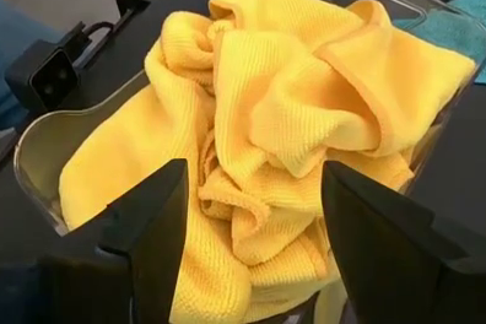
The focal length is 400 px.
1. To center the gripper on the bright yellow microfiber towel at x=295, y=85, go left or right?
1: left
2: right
2
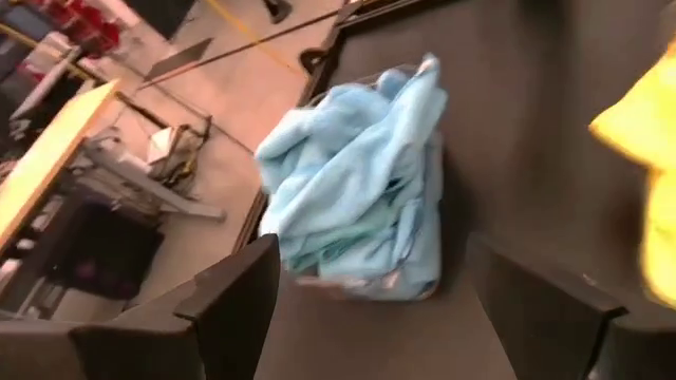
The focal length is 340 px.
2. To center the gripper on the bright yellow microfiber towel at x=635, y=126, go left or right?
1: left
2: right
2
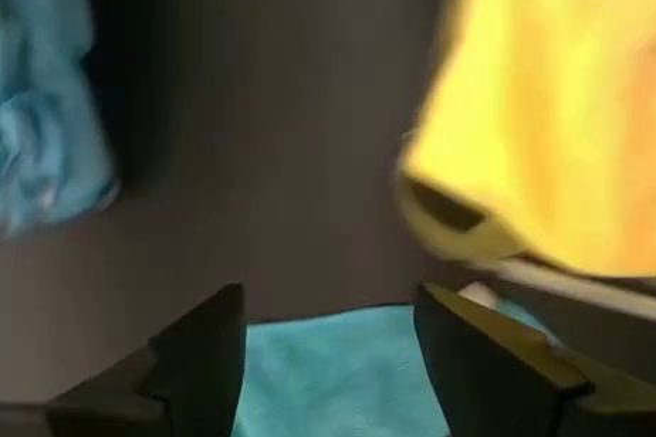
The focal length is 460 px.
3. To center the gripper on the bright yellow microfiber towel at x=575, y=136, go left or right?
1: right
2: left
1
